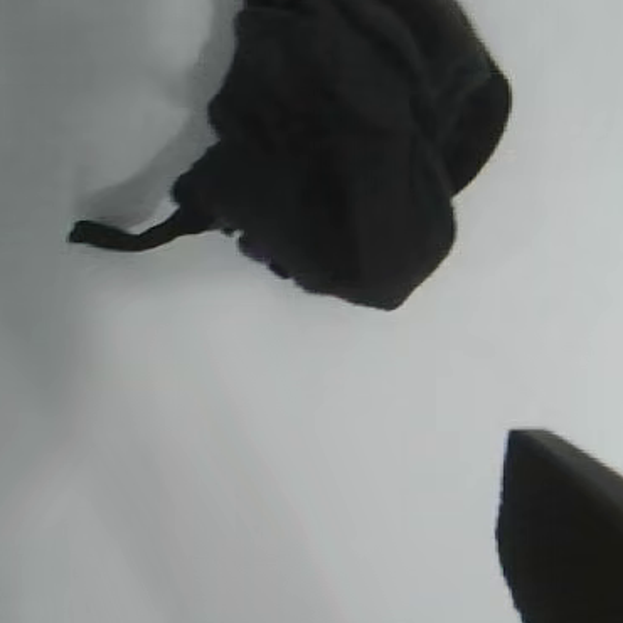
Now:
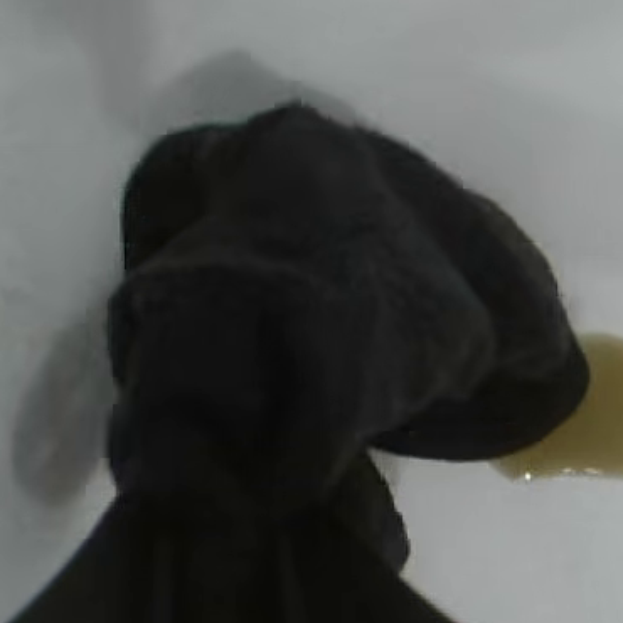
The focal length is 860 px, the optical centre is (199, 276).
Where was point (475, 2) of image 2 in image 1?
out of view
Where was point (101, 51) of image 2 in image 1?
out of view
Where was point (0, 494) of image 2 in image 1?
out of view
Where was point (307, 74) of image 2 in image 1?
out of view
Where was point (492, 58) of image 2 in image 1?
out of view
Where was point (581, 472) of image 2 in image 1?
out of view
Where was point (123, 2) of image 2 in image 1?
out of view
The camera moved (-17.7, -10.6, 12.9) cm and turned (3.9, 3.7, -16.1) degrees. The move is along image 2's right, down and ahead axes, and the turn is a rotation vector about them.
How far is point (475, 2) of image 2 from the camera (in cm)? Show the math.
Match in image 1: out of view, so can't triangulate
Estimated depth ≈ 17.2 cm
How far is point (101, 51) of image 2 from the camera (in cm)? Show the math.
Match in image 1: out of view, so can't triangulate
Estimated depth ≈ 19.1 cm
